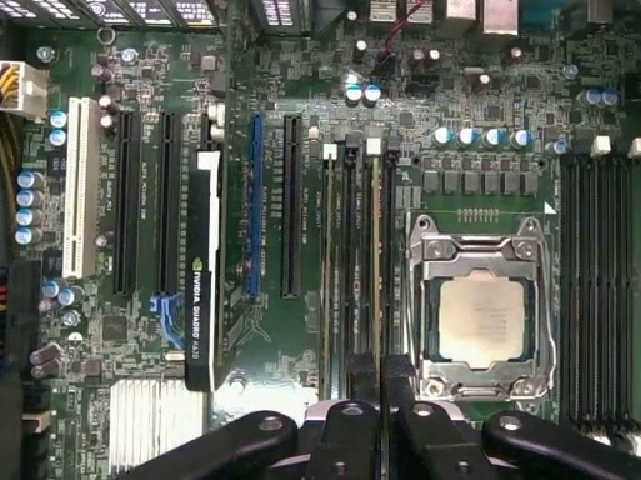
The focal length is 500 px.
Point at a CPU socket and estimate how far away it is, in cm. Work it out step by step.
Location: (477, 295)
Edges: (478, 398), (483, 235)
Apparent size = √((483 - 478)² + (398 - 235)²) = 163 px
Physical size ≈ 8.3 cm
Distance = focal length × physical size / apparent size = 500 × 8.3 / 163 = 25.5 cm
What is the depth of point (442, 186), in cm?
25.5
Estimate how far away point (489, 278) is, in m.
0.25
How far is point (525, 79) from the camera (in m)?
0.26
